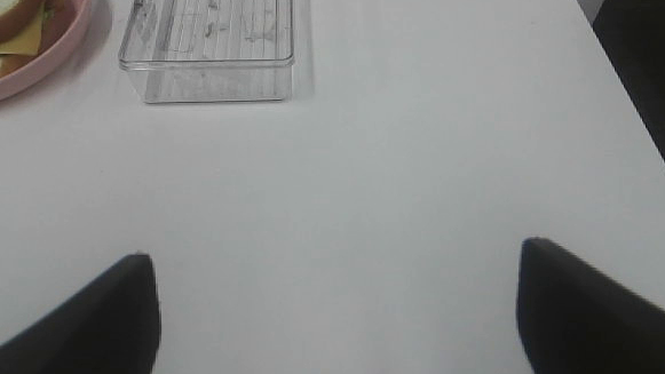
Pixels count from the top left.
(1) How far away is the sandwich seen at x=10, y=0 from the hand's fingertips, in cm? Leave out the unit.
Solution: 45
